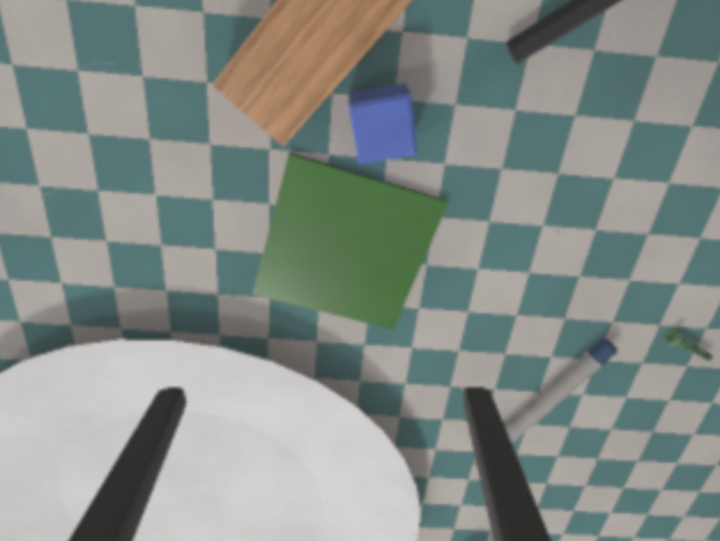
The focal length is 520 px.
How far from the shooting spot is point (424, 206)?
0.215 meters

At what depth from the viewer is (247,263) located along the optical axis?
9.12 inches

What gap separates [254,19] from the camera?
0.600ft

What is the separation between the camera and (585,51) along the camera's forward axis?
189 millimetres

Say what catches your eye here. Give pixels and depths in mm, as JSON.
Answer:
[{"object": "block", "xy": [383, 123], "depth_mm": 180}, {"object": "pen", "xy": [562, 387], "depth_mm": 259}, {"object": "tile", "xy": [346, 242], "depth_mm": 223}]

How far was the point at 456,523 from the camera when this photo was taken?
0.326 m

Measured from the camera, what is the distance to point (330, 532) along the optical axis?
319 millimetres

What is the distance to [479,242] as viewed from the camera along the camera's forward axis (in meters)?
0.228

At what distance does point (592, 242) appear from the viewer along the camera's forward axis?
0.228 metres
